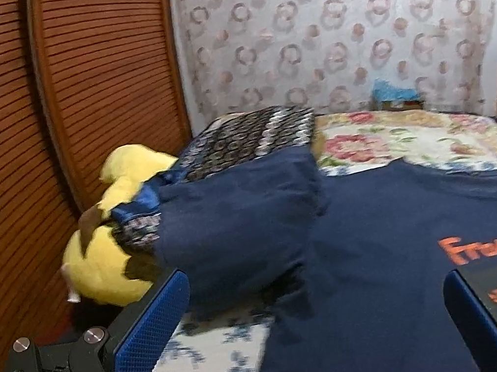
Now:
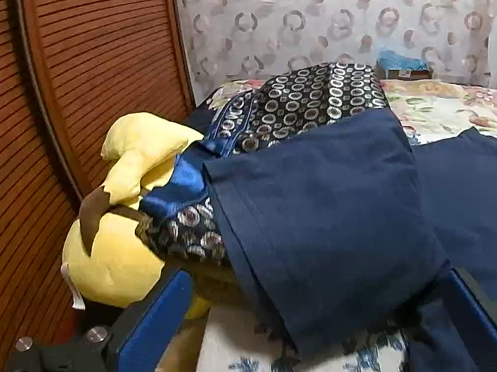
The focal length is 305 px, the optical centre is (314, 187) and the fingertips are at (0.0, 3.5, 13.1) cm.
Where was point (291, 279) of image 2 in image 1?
[186, 265]
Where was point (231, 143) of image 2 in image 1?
[183, 174]
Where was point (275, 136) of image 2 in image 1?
[214, 170]
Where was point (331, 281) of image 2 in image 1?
[210, 268]
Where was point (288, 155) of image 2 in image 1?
[216, 183]
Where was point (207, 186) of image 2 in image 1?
[160, 204]
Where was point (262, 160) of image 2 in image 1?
[197, 187]
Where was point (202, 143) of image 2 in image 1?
[163, 174]
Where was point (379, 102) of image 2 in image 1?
[301, 140]
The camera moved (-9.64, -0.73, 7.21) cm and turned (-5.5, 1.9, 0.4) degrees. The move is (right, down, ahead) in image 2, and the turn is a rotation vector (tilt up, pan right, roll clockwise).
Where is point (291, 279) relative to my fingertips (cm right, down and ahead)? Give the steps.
Match in image 1: (186, 265)
Lens distortion: too large to triangulate
Depth by eye ≈ 15.3 cm
Right of the camera ≈ -1.2 cm
Down from the camera ≈ 4.8 cm
Offset = (right, down, depth) − fingertips = (-1.2, 4.8, 15.3) − (0.0, 3.5, 13.1) = (-1.2, 1.3, 2.2) cm
Between the fingers? no
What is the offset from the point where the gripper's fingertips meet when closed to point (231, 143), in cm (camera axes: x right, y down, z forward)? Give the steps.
Match in image 1: (183, 174)
Lens distortion: too large to triangulate
Depth by eye ≈ 26.2 cm
Right of the camera ≈ -7.4 cm
Down from the camera ≈ -3.9 cm
Offset = (right, down, depth) − fingertips = (-7.4, -3.9, 26.2) − (0.0, 3.5, 13.1) = (-7.4, -7.4, 13.1) cm
Between the fingers? no
